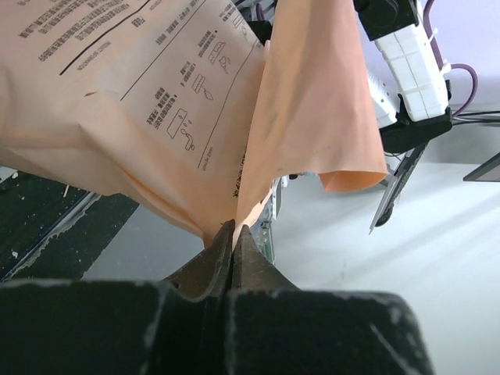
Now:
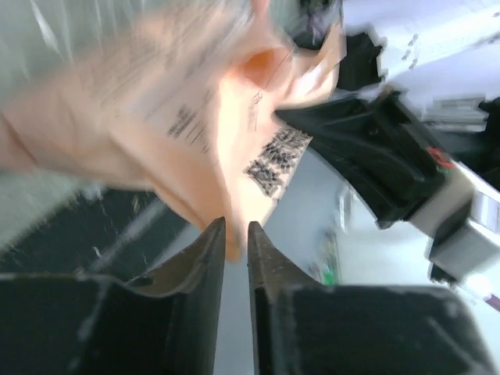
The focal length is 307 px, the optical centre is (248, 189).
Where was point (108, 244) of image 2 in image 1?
[32, 243]
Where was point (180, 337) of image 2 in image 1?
on the gripper
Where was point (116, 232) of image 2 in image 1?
[41, 226]
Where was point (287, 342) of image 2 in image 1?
on the gripper
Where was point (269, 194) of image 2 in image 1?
moved
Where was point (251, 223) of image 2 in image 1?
moved
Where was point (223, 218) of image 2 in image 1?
moved
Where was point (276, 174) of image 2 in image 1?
moved
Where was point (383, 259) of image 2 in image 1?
[309, 243]
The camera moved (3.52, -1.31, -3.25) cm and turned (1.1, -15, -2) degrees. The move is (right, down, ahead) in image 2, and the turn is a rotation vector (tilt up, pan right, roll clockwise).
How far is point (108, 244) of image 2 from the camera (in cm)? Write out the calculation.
Same point in image 1: (32, 243)
Lens distortion: small
With the camera's turn undone = (32, 243) rotated by (-1.1, 15, 2) degrees = (133, 236)
Disparity in x = 133 - 108 = 25 px
Pixels from centre = 133 - 248 = -115 px
Depth = (focal length * move right - pixels from centre * move ahead) / disparity = (307 * 3.52 - (-115) * (-3.25)) / 25 = (1080.64 - 373.75) / 25 = 706.89 / 25 = 28.3 cm
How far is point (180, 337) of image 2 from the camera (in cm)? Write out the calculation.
Same point in image 1: it moves with the camera, so can't triangulate
Depth by eye ~ 5.7 cm
